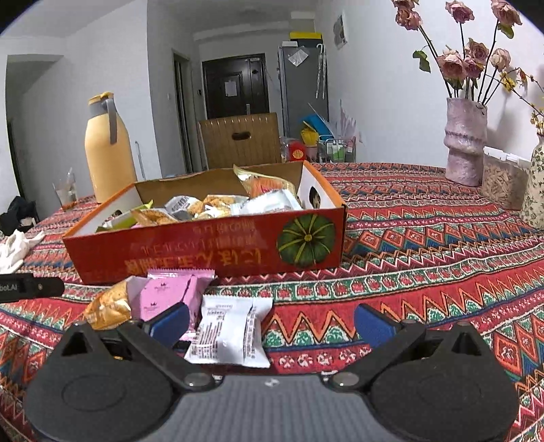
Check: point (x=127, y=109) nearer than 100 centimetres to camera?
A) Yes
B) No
B
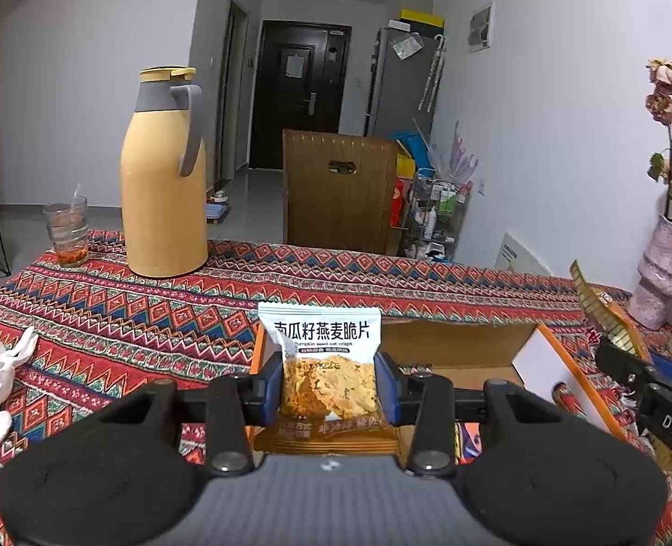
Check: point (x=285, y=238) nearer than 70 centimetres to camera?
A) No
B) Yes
A
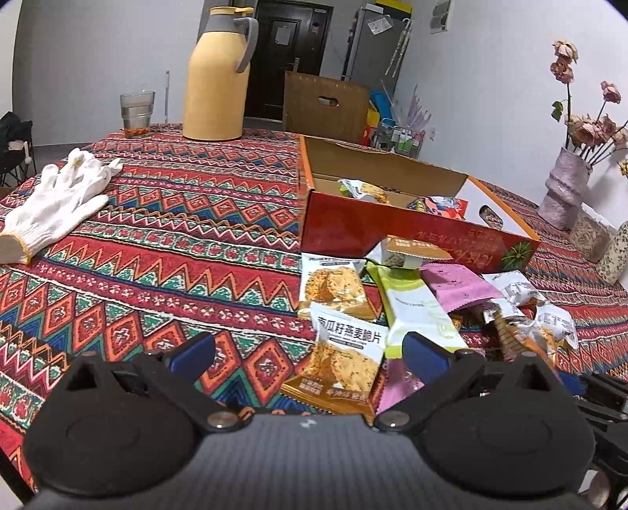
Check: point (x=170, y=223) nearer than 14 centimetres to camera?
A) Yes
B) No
B
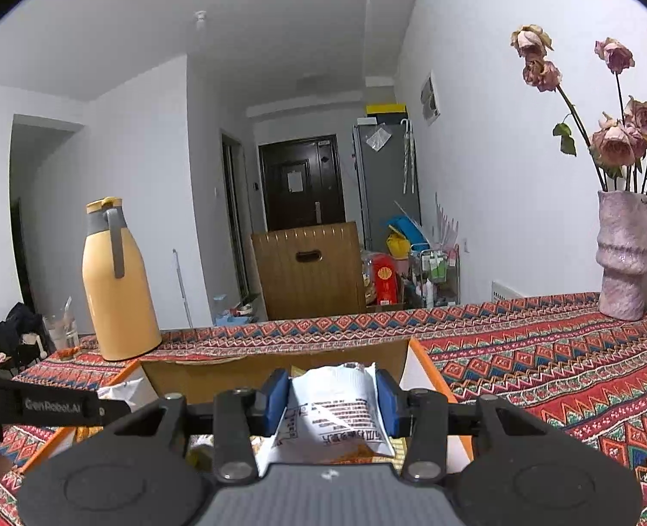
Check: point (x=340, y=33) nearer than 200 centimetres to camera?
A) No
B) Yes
A
